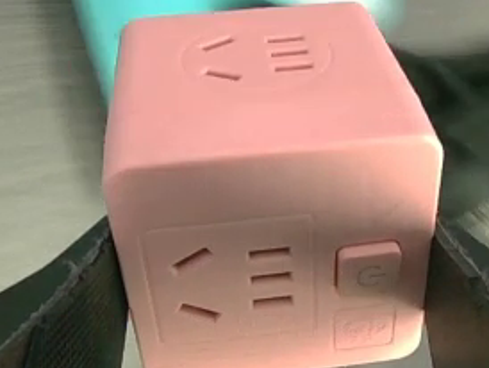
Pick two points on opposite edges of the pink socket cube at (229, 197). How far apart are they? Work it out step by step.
Physical span ≈ 5.8 cm
Edges: (107, 207), (440, 180)
Span in pixels = √((440 − 107)² + (207 − 180)²) = 334 px
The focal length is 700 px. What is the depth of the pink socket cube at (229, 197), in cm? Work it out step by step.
Distance = focal length × physical span ÷ span in pixels = 700 × 5.8 ÷ 334 = 12.2 cm
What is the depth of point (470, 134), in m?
0.253
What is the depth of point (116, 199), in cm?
11.7
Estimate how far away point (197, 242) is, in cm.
12.4
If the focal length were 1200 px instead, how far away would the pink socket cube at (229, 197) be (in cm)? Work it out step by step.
Distance = focal length × physical span ÷ span in pixels = 1200 × 5.8 ÷ 334 = 20.8 cm
